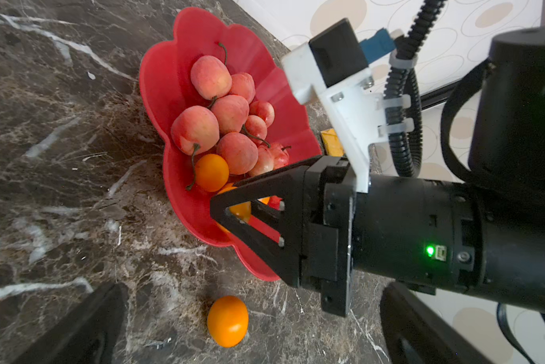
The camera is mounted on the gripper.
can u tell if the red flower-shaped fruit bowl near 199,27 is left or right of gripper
left
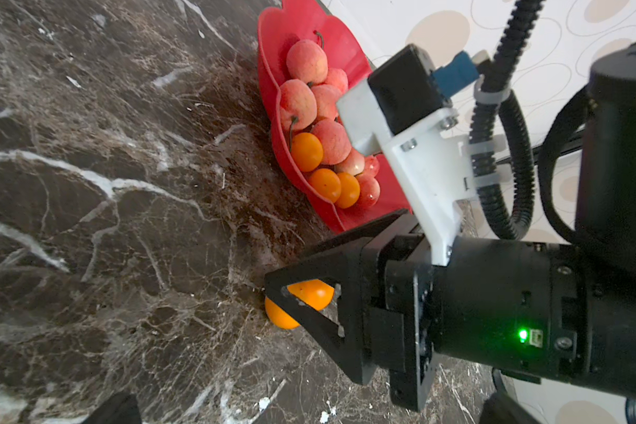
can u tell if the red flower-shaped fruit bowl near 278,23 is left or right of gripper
left
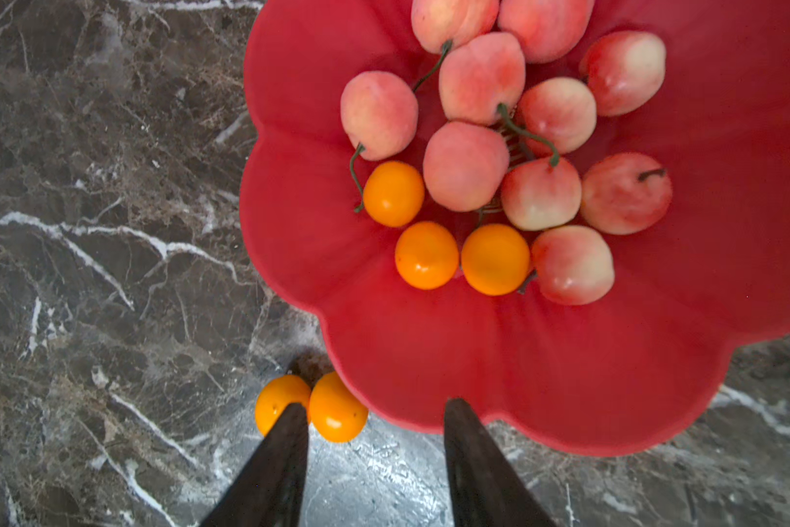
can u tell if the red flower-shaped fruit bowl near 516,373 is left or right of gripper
right
